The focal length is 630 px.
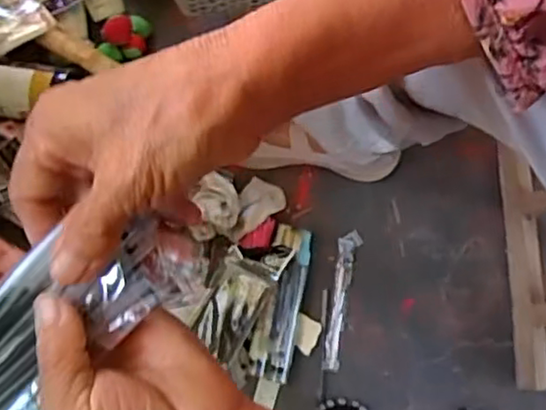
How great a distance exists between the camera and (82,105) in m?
0.24

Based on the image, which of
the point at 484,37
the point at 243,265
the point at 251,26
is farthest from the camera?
the point at 243,265

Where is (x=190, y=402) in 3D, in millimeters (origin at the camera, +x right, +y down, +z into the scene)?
(-33, 79, 253)

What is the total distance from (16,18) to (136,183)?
613 millimetres

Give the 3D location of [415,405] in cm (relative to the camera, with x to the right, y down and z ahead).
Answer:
(16.3, 22.9, 72.1)

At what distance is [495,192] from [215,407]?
608mm

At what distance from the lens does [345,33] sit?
243mm

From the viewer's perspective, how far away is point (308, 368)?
2.370 feet

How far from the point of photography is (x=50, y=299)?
25.3 centimetres

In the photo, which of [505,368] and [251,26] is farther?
[505,368]

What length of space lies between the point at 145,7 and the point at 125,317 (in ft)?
2.05

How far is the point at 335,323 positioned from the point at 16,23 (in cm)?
51.5

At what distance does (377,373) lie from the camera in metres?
0.73

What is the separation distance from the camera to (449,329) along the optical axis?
2.415ft

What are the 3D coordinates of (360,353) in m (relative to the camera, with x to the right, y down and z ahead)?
(0.101, 0.173, 0.731)

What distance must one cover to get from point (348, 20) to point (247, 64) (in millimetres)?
45

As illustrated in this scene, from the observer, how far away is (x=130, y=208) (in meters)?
0.24

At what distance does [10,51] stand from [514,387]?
2.312 ft

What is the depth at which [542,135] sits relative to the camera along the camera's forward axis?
38.7 cm

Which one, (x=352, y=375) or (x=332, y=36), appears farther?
(x=352, y=375)

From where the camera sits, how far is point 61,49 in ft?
2.50

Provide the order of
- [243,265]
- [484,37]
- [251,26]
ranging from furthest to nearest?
1. [243,265]
2. [484,37]
3. [251,26]

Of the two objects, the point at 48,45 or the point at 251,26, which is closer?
the point at 251,26
